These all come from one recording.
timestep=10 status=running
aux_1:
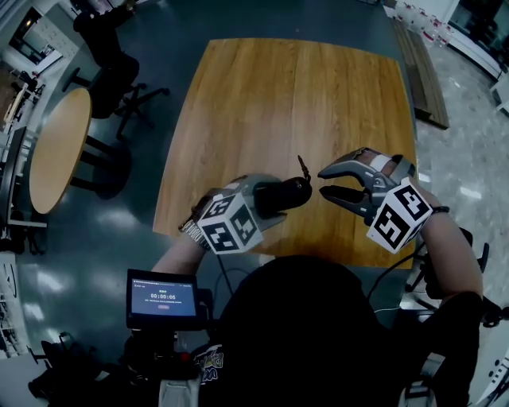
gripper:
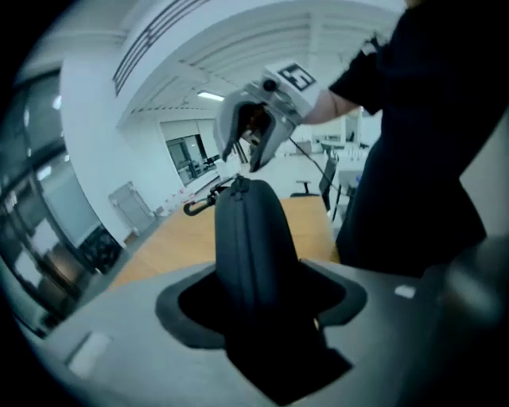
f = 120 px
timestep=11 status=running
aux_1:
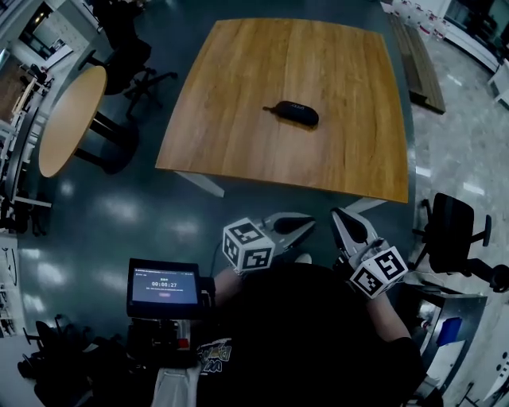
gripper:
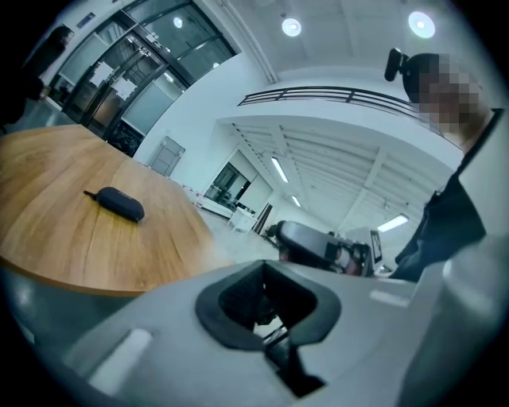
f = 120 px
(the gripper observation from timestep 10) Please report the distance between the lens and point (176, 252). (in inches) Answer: 17.3 inches.
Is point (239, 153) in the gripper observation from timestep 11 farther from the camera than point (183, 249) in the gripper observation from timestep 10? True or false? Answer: True.
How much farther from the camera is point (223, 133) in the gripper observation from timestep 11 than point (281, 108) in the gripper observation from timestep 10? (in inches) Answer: 118.6 inches.
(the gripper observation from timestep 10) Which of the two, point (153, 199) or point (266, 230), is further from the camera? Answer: Point (153, 199).
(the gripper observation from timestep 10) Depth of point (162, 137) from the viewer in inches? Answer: 95.3 inches.
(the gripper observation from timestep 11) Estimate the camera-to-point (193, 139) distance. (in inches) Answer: 107.3 inches.
